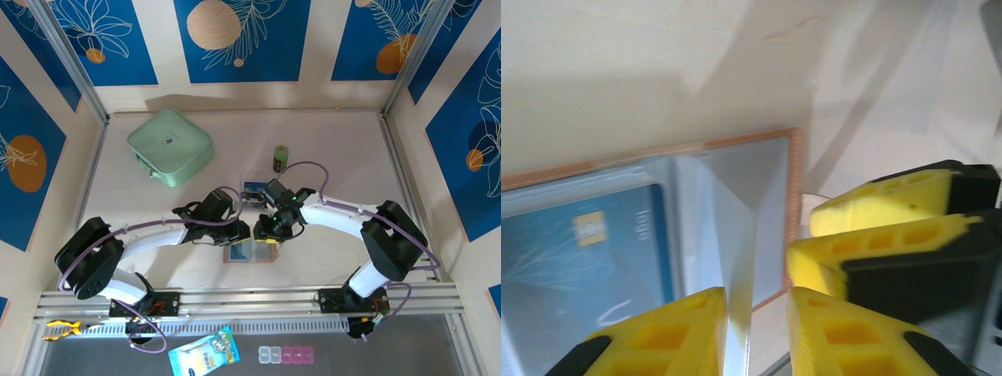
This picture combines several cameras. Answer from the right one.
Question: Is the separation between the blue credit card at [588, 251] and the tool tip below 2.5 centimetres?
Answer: Nope

